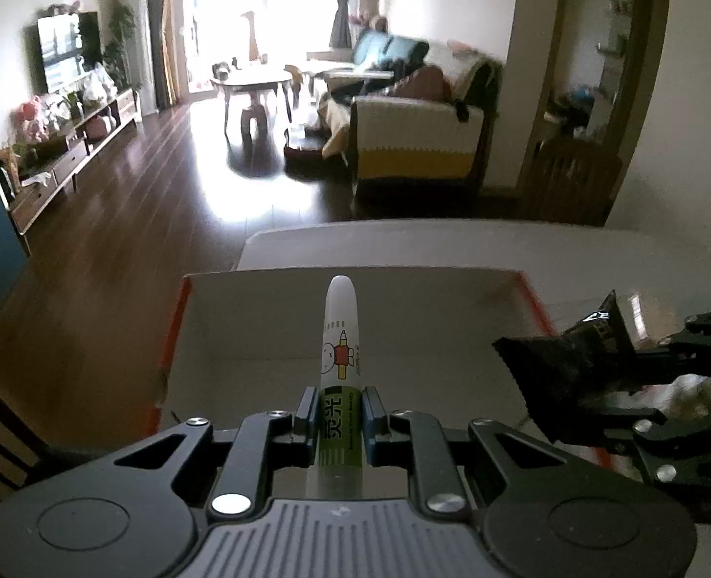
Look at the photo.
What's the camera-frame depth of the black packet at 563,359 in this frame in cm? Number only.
15.5

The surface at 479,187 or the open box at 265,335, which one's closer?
open box at 265,335

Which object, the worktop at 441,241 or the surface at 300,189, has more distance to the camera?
surface at 300,189

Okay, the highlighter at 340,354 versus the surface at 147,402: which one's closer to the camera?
highlighter at 340,354

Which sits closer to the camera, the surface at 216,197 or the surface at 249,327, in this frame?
surface at 249,327

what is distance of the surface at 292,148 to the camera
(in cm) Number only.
229.8

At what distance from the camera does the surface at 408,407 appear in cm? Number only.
30.7

